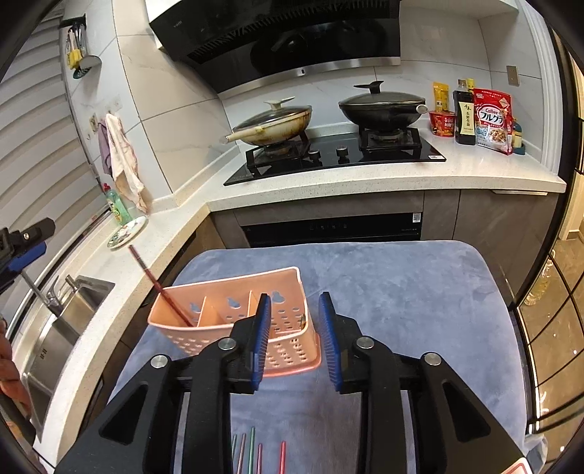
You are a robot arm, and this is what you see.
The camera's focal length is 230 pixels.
- Farther one, point <454, 305> or point <183, 109>?
- Point <183, 109>.
- Which is further into the scene, point <124, 111> or point <233, 144>?
- Point <233, 144>.
- Range to point <331, 135>?
- About 96.9 cm.
